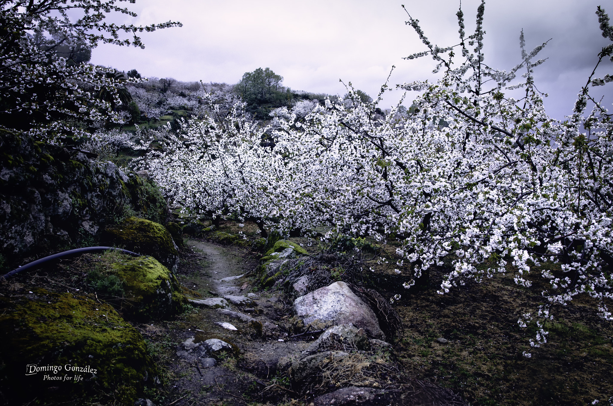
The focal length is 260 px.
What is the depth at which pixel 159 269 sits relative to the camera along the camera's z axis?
4793mm

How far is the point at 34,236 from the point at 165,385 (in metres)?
3.37

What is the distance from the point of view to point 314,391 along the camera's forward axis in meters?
2.94

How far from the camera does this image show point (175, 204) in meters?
19.0

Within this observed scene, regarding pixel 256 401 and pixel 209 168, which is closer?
pixel 256 401

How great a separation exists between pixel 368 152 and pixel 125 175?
24.2 feet

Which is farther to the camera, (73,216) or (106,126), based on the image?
(106,126)

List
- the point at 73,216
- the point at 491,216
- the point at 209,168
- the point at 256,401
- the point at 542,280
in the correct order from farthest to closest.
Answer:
the point at 209,168 → the point at 542,280 → the point at 73,216 → the point at 491,216 → the point at 256,401

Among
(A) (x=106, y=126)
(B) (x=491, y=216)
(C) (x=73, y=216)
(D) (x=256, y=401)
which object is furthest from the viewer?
(A) (x=106, y=126)

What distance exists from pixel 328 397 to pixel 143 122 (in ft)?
138

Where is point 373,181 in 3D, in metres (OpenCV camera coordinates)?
(1.72, -0.54, 6.72)

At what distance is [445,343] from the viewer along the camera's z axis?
4.95m

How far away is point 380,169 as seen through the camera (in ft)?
22.6

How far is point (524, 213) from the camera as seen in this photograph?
3248mm

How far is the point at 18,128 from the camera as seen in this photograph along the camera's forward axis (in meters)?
6.25

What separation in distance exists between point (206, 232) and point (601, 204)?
16667 mm

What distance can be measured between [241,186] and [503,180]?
431 inches

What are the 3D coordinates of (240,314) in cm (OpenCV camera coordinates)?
(-129, 219, 515)

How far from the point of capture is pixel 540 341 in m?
3.71

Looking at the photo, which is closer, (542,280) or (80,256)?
(80,256)

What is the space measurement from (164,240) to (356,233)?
5.28 m

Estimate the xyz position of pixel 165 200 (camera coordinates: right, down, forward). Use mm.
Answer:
(-5893, -94, 10977)

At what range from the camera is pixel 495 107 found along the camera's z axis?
4.65m
